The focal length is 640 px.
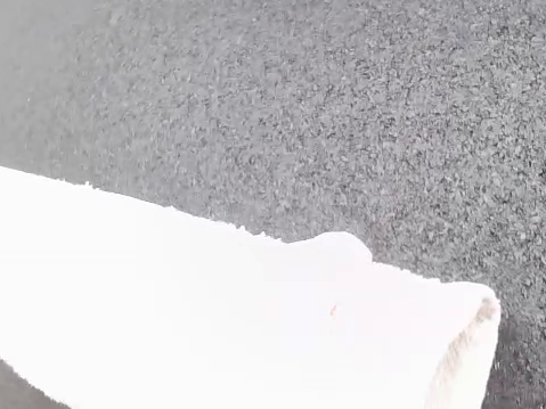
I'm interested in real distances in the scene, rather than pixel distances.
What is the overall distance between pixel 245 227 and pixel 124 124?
12.3 centimetres

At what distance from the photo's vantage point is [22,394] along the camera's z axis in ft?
1.056

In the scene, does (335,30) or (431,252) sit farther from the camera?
(335,30)

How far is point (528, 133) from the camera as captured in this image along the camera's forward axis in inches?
7.83

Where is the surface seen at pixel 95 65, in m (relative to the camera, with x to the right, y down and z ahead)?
(-0.119, -0.092, 0.393)

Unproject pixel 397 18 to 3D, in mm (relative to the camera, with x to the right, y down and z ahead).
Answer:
(52, -79, 252)

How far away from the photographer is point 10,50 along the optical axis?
0.515 metres

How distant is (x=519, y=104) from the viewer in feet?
0.672

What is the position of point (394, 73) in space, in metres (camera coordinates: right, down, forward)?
(0.048, -0.052, 0.243)

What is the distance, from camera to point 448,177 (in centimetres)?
21.3

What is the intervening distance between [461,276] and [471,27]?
100mm

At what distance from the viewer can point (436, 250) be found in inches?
8.10

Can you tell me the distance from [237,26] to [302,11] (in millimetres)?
41

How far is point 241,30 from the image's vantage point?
311mm

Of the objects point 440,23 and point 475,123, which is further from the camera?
point 440,23

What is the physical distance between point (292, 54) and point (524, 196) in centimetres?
13.3

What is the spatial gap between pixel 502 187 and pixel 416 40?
0.252ft

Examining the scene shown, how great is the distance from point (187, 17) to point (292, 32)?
0.087 meters

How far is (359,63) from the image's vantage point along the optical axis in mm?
255

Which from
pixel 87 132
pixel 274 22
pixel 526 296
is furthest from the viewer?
pixel 87 132

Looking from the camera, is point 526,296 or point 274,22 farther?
point 274,22

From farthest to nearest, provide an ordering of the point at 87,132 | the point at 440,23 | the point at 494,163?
the point at 87,132, the point at 440,23, the point at 494,163

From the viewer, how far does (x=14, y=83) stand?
476mm
